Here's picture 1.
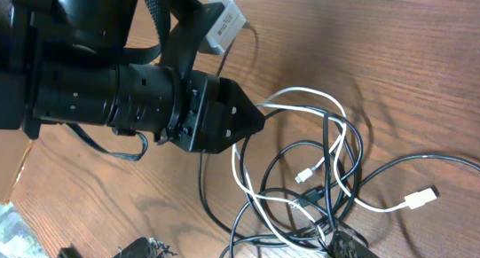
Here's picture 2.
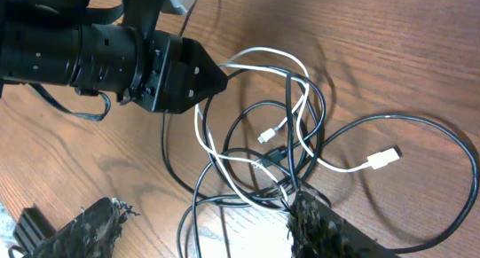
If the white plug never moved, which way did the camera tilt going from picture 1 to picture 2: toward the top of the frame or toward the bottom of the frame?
toward the bottom of the frame
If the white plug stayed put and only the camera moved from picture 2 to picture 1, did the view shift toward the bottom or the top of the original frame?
the top
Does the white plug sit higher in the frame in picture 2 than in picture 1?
yes
